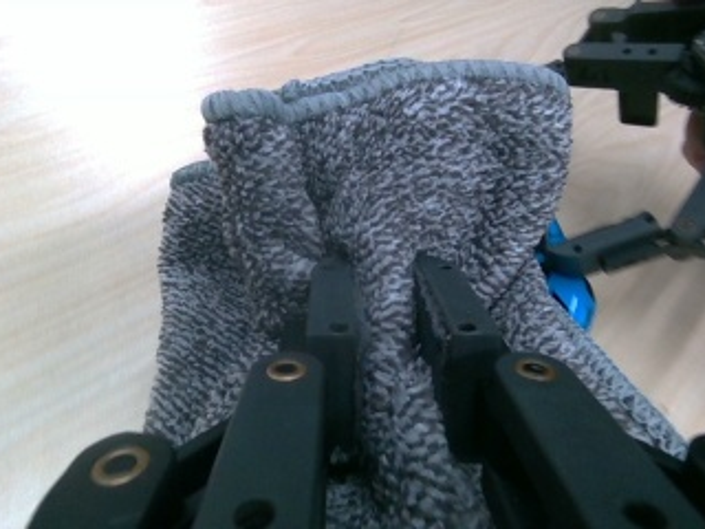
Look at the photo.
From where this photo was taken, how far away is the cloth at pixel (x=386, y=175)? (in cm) 9.0 centimeters
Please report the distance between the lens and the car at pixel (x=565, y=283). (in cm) 20.7 centimeters
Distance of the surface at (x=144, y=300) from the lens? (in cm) 18.2 centimeters
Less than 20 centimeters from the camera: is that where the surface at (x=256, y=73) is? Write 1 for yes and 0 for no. 0
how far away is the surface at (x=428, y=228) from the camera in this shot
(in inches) 3.7 inches
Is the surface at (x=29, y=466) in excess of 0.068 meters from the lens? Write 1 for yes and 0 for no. 1
